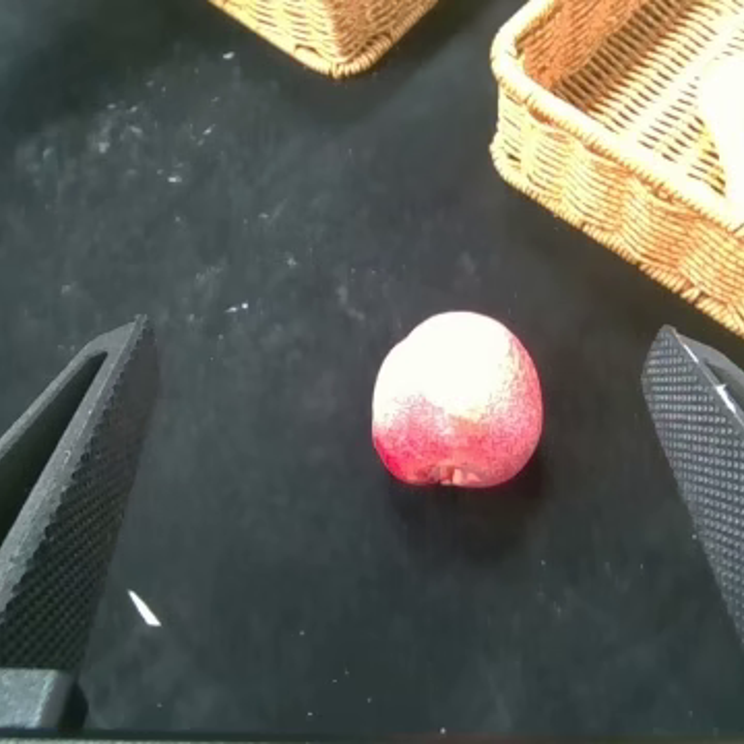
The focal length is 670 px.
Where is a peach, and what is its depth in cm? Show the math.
Location: (459, 401)
Opposite edges: (458, 311), (458, 486)
Size in pixels = 486 - 311 = 175 px
Physical size ~ 6.9 cm
Distance from the camera = focal length * physical size / size in pixels = 670 * 6.9 / 175 = 26.4 cm
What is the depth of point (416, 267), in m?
0.337
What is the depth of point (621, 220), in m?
0.298
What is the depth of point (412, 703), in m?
0.271
